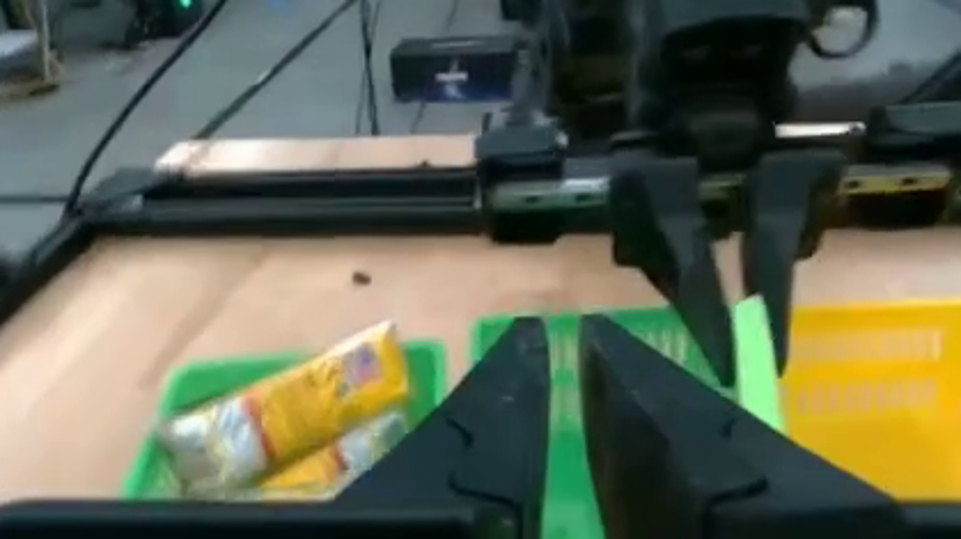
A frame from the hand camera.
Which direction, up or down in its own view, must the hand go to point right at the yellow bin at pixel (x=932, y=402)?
Down, in the camera frame.

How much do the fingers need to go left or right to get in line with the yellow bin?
For the yellow bin: 188 millimeters to the right.

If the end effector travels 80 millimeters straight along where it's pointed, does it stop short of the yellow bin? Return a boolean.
True

